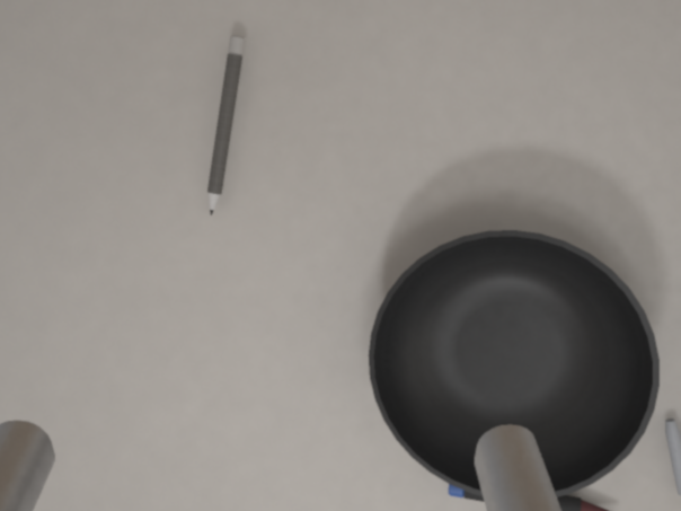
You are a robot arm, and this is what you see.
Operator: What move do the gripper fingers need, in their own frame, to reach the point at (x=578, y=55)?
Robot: Shift 14.2 centimeters right, 1.8 centimeters up and 24.8 centimeters forward.
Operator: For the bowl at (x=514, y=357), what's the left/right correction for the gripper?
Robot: 11.8 centimeters right, roughly.
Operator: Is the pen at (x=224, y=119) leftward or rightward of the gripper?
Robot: Left, that's it.
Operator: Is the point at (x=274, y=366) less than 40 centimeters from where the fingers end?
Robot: Yes
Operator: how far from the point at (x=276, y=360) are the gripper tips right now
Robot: Roughly 28.2 centimeters.
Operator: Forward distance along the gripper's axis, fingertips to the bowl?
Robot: 19.1 centimeters.
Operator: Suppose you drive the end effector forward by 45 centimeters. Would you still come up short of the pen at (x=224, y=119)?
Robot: No
